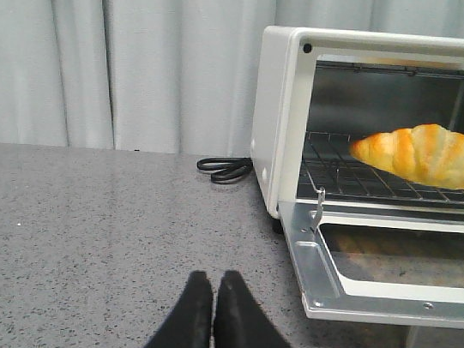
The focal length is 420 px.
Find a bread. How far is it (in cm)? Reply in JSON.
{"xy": [430, 155], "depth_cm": 36.8}
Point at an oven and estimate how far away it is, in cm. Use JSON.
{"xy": [388, 249], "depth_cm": 42.8}
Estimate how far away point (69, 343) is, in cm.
28.2
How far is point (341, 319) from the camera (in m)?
0.278
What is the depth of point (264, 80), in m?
0.504
